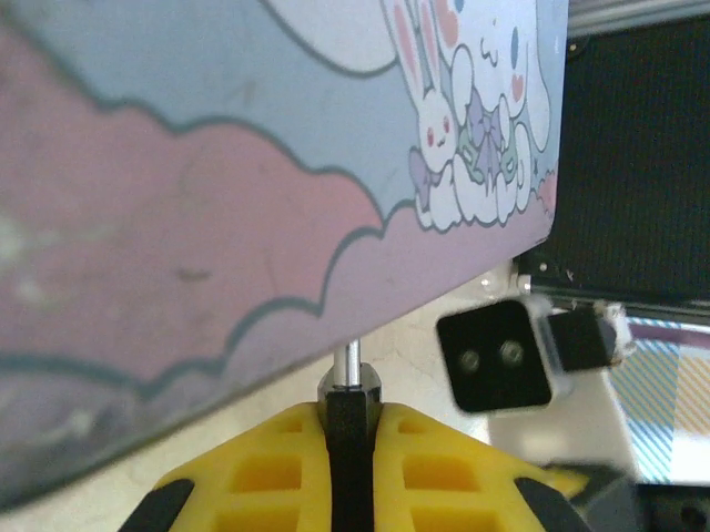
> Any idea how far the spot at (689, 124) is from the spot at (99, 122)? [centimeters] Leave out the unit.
48.6
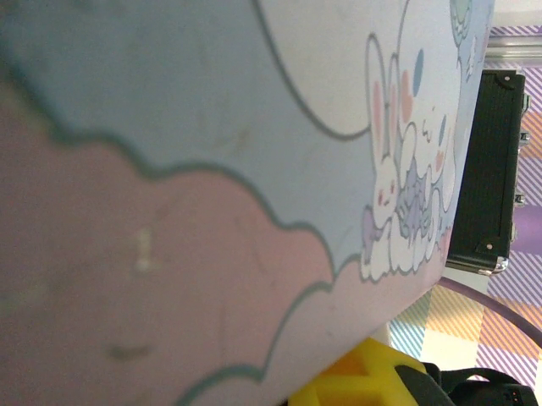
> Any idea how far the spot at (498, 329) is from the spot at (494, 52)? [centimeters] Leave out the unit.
52.5
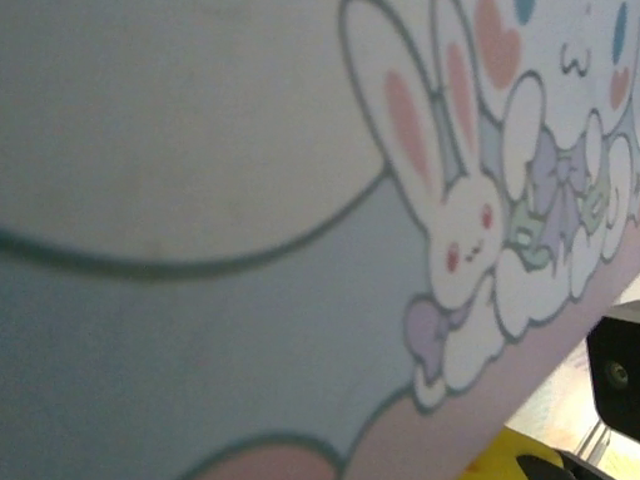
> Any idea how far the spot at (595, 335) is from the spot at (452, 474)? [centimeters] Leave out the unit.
13.6
